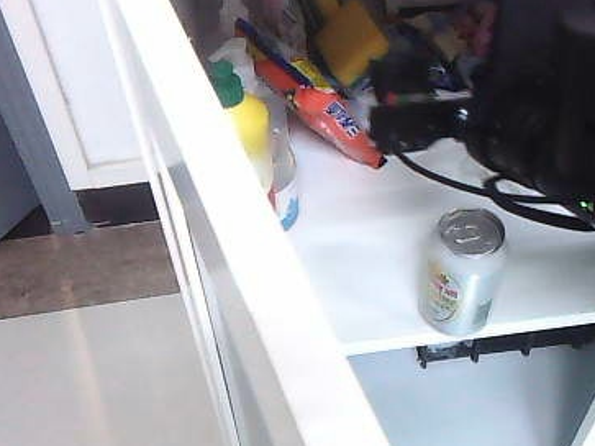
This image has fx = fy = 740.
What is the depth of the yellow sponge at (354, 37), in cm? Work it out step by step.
Physical size ≈ 7.4 cm
Edge pixels: (327, 63), (373, 20)
Size in the image = √((373 − 327)² + (63 − 20)²) = 63 px
Depth = focal length × physical size ÷ size in the image = 740 × 7.4 ÷ 63 = 86.9 cm
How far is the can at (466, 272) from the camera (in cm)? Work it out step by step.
Physical size ≈ 6.2 cm
Edge pixels: (425, 267), (498, 276)
Size in the image = √((498 − 425)² + (276 − 267)²) = 74 px
Depth = focal length × physical size ÷ size in the image = 740 × 6.2 ÷ 74 = 62.0 cm
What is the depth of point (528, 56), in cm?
40.8
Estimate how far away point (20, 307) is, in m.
1.394
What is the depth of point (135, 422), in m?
1.231
